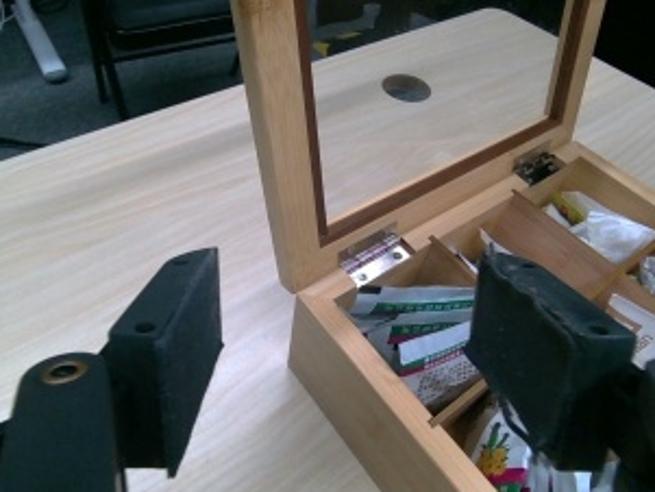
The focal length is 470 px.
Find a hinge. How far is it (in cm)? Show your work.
Position in the image: (371, 255)
Endpoints: (366, 240), (384, 273)
Span in pixels = √((384 − 366)² + (273 − 240)²) = 38 px
Physical span ≈ 1.8 cm
Depth = focal length × physical span / span in pixels = 470 × 1.8 / 38 = 22.3 cm
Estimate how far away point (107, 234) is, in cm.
32.5
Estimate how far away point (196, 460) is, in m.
0.240
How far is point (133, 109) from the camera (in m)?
1.401
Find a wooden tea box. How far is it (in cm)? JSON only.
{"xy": [412, 127], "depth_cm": 23.1}
